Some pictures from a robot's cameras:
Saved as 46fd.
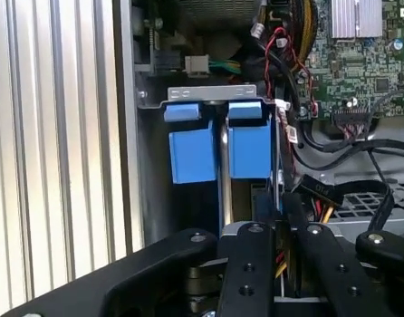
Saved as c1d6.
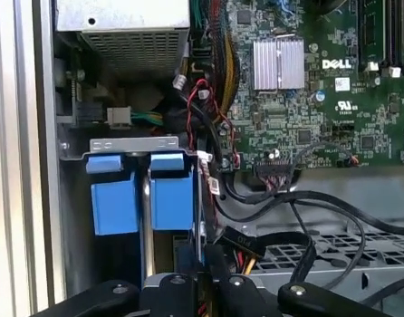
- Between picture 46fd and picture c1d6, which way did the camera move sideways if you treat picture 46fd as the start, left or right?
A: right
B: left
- A
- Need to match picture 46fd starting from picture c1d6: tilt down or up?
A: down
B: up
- A
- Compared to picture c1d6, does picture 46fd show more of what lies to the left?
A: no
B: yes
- B
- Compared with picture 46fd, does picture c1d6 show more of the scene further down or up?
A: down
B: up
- B
